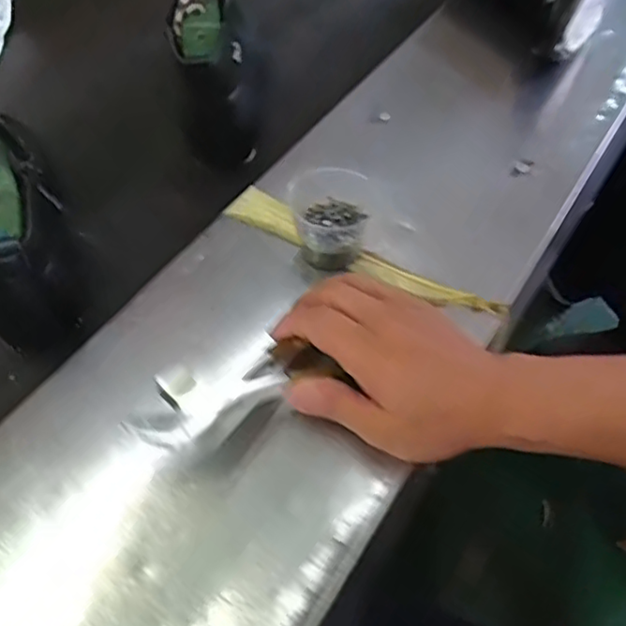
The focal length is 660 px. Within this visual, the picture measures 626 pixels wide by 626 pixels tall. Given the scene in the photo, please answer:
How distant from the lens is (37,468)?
0.384 metres

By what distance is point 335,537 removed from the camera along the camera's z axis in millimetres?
361

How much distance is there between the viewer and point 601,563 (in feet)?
3.261

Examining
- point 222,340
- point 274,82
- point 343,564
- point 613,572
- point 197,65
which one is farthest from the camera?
point 613,572

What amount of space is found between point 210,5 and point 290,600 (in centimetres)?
46.9

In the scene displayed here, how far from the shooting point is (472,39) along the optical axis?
710 mm

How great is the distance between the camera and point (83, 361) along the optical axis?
431 mm

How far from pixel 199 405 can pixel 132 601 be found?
4.21 inches

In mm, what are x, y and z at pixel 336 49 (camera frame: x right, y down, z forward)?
(27, -295, 733)

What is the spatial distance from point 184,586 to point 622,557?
33.55 inches

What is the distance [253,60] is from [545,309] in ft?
2.565

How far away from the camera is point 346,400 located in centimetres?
37.5

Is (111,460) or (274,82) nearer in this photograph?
(111,460)

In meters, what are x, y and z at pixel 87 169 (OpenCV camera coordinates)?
(-0.217, -0.139, 0.631)

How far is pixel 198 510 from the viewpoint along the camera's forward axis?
1.219 ft

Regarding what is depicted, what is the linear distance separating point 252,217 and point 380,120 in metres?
0.172

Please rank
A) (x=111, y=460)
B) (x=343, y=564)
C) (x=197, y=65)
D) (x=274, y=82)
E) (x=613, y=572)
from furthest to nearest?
(x=613, y=572)
(x=274, y=82)
(x=197, y=65)
(x=111, y=460)
(x=343, y=564)

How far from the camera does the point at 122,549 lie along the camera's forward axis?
0.360m

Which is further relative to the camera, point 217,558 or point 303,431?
point 303,431

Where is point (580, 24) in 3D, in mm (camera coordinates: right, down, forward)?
(248, -267, 607)

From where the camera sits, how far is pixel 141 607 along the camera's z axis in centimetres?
34.2

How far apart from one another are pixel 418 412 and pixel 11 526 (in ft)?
0.770

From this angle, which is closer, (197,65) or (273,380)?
(273,380)
